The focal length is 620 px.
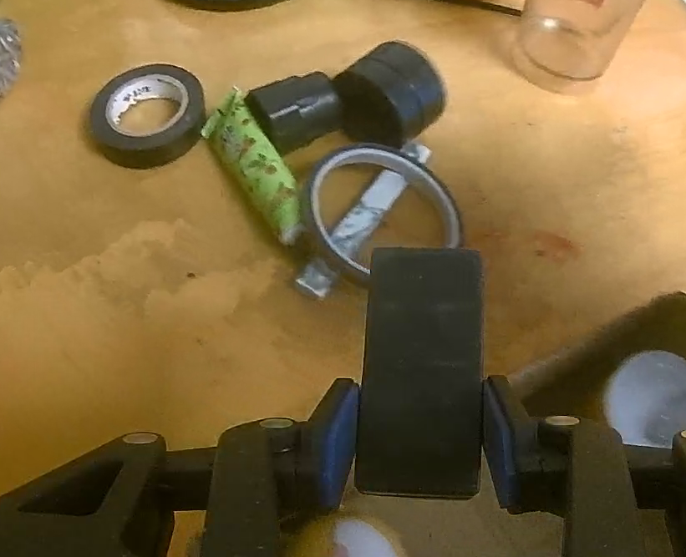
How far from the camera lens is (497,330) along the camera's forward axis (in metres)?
0.319

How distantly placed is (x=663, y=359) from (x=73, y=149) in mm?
351

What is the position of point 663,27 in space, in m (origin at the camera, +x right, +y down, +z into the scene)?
(0.283, -0.227, 0.471)

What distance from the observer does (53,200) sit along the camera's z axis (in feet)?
1.118

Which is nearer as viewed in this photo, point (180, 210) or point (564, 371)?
point (564, 371)

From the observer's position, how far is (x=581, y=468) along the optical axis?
8.5cm

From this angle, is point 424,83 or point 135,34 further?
point 135,34

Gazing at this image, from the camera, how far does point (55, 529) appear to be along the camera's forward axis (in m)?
0.067

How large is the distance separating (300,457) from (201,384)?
202 mm

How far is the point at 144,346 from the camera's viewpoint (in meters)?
0.303

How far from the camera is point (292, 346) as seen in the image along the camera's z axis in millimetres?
309

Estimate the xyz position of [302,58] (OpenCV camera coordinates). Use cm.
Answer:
(-3.0, -15.0, 40.8)

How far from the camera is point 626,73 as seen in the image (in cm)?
43.1

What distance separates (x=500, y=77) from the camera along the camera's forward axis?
0.414m

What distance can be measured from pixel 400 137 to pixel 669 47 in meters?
0.300

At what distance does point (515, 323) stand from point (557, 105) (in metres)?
0.178

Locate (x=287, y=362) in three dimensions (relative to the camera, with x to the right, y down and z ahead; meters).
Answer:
(-0.028, 0.041, 0.305)

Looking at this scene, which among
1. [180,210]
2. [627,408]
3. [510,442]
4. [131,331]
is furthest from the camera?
[180,210]

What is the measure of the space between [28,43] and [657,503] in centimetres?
48.3

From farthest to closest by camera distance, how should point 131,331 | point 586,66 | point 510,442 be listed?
point 586,66 > point 131,331 > point 510,442

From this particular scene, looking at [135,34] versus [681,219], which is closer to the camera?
[681,219]

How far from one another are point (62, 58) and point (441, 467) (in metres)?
0.402

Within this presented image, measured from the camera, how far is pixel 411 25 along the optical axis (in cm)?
43.5
